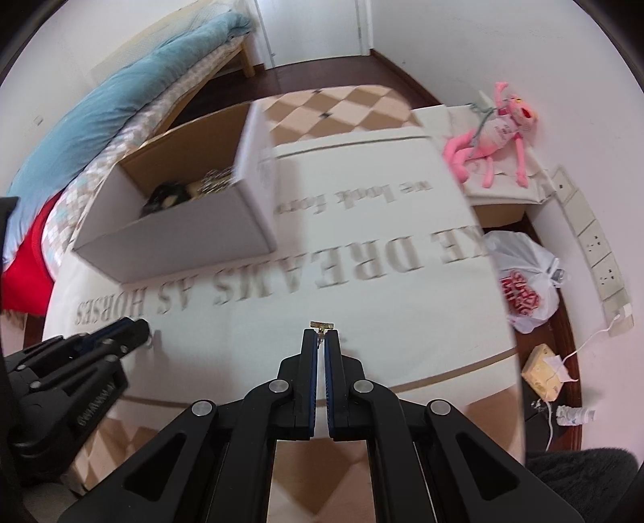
Input: Need to know if the point at [268, 454] is further from the camera than the point at [140, 382].
Output: no
Input: Is the point at [158, 185] nearer the camera than the point at [377, 239], or is it the reverse?
Output: the point at [377, 239]
Input: Guess how far the point at [435, 155] is from the lens. I need it in cm.
Output: 21.1 centimetres
Input: What's the depth of the point at [187, 404] in this frame (cm)?
Output: 13.9 centimetres
Input: How far is the point at [270, 223] from where the picture was taken (cm)?
Output: 17.4 centimetres
